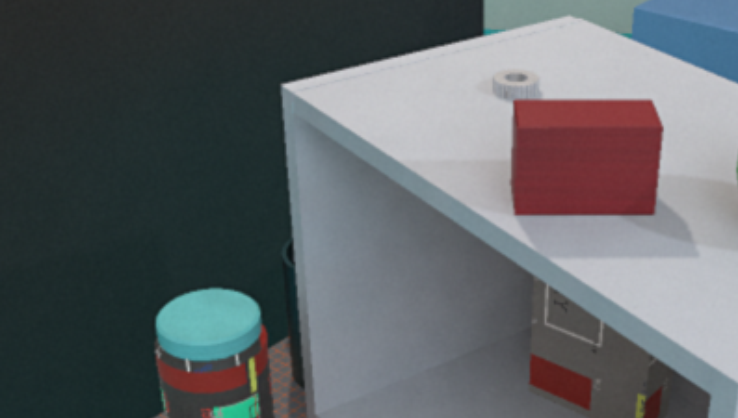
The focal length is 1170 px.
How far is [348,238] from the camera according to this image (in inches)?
30.06

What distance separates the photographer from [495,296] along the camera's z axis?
85.9 centimetres

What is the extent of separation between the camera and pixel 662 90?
68.8cm

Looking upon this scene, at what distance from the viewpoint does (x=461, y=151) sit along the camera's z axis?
62.0 cm

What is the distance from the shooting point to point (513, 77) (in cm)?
69.6

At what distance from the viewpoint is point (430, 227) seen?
0.798 meters

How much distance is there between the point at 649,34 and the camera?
1.932 meters

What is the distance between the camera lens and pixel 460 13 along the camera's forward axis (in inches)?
60.00

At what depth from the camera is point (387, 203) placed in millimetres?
769
